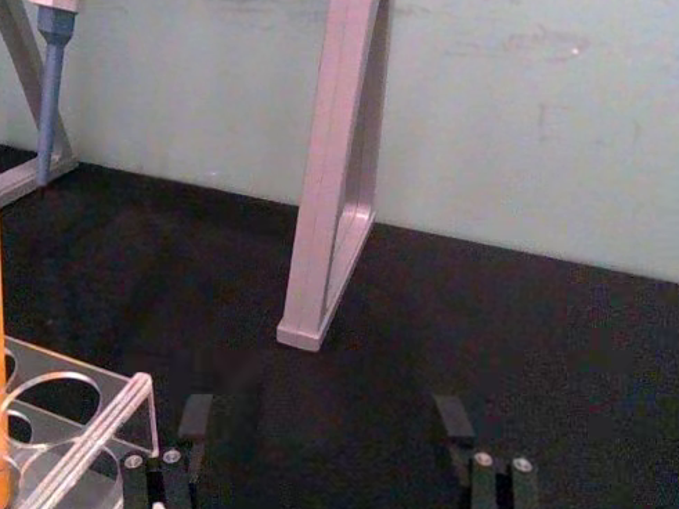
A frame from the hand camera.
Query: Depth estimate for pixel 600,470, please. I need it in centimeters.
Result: 26.9
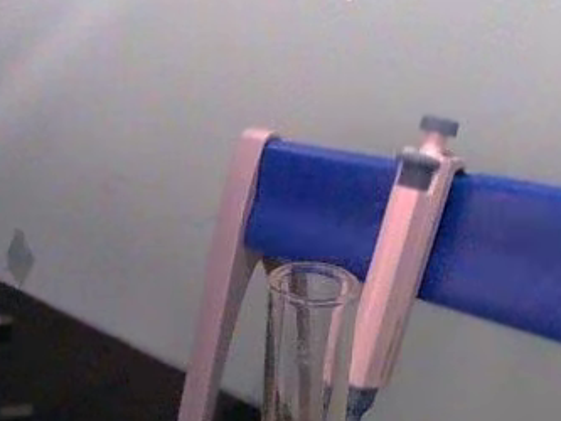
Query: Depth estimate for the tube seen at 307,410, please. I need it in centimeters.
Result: 12.2
